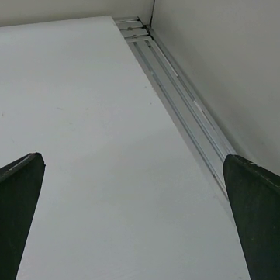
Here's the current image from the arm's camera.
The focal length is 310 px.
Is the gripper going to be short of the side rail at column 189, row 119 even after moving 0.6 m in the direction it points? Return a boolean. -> false
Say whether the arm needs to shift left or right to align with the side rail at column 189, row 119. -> Looks like right.
